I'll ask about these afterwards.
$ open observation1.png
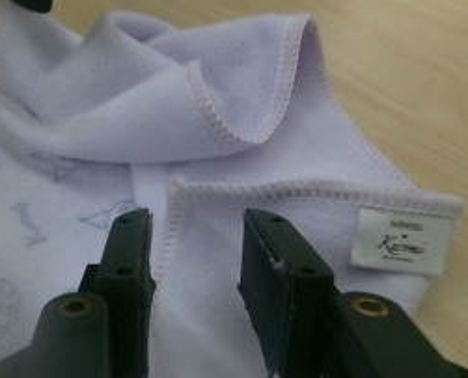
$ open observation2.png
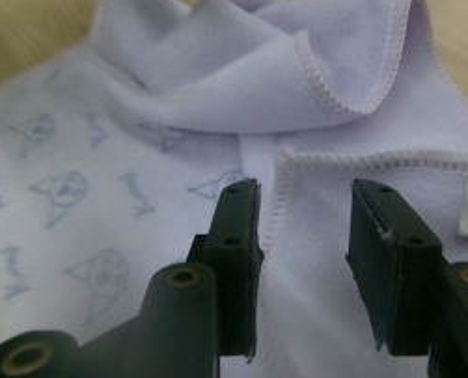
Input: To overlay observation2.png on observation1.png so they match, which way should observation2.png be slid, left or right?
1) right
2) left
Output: 2)
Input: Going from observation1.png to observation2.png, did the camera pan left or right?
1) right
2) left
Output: 2)
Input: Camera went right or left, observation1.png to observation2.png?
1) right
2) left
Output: 2)
